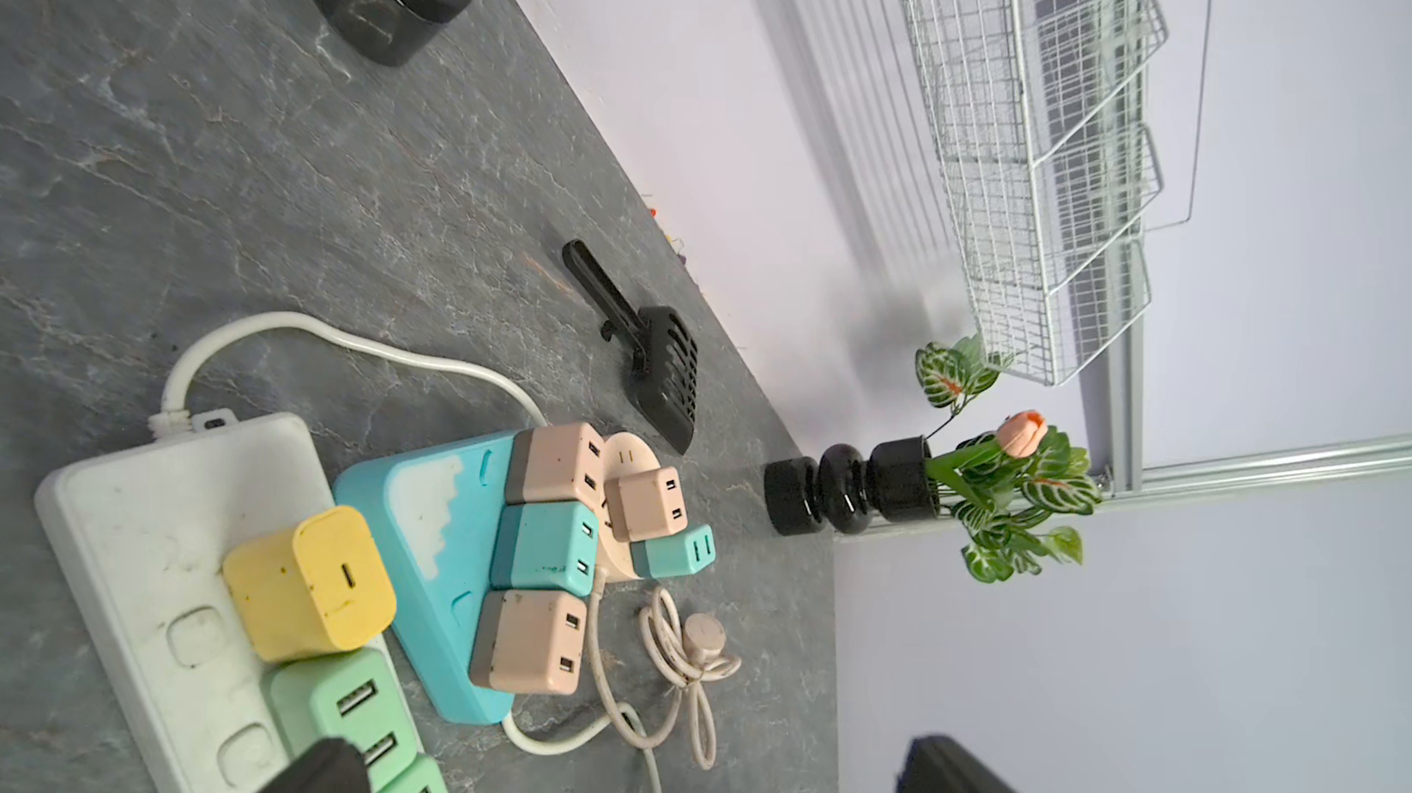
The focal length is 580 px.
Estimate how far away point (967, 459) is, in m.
0.570
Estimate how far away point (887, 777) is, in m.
0.750
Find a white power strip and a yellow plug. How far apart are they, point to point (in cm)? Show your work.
White power strip: pixel (144, 514), depth ~ 18.3 cm
Yellow plug: pixel (310, 585), depth ~ 17.7 cm
Difference across the image ~ 5.9 cm
Depth difference = 18.3 - 17.7 = 0.6 cm
Straight-line distance = sqrt(difference across the image**2 + depth difference**2) = sqrt(5.9**2 + 0.6**2) = 5.9 cm
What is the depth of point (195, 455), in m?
0.196
